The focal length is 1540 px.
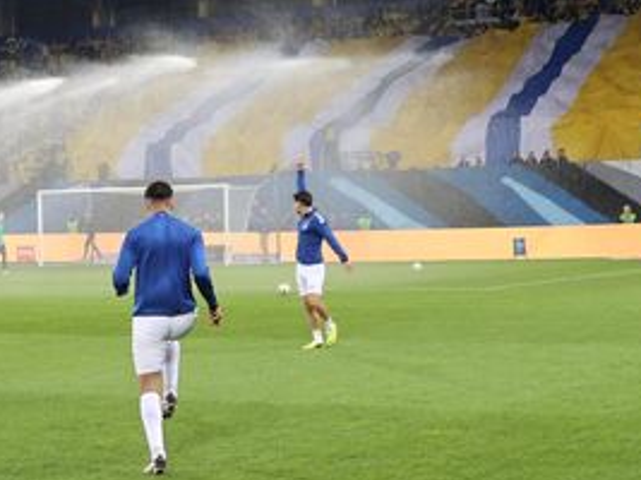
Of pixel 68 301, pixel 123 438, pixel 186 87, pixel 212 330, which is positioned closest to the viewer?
pixel 123 438

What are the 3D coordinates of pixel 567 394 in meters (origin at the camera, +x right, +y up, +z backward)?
(2.45, -1.53, -15.37)

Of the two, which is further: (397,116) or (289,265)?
(397,116)

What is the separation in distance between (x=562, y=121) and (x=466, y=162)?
3920 mm

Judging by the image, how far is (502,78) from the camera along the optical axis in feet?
204

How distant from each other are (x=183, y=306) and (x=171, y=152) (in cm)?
5243

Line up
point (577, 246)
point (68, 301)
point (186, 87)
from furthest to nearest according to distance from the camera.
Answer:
1. point (186, 87)
2. point (577, 246)
3. point (68, 301)

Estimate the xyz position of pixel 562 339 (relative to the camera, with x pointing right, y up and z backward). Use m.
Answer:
(3.33, -1.36, -21.25)

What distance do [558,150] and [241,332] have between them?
111ft

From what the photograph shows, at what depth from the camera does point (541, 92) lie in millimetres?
59843

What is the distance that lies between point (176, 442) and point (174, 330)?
1.46 m

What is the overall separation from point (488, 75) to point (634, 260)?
65.7ft

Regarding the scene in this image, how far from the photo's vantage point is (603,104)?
189ft

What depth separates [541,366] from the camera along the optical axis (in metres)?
18.1

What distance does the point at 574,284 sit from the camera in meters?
33.8

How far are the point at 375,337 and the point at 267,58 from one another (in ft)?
159

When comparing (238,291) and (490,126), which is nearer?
(238,291)

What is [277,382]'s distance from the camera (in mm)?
17258

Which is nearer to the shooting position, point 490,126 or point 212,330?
point 212,330

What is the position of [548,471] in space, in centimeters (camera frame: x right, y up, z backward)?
(163, -165, -1112)

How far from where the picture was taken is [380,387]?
54.3 ft

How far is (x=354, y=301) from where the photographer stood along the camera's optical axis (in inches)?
1214

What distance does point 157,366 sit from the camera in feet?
39.1
